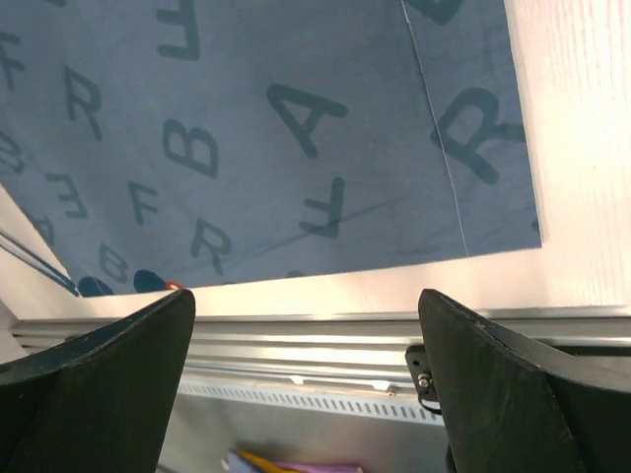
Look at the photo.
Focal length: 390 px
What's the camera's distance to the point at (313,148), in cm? around 29.3 centimeters
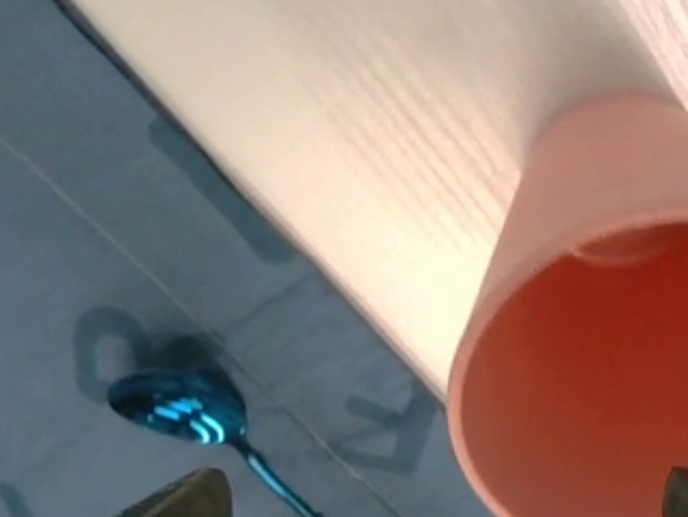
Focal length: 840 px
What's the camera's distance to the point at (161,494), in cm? around 13.0 centimeters
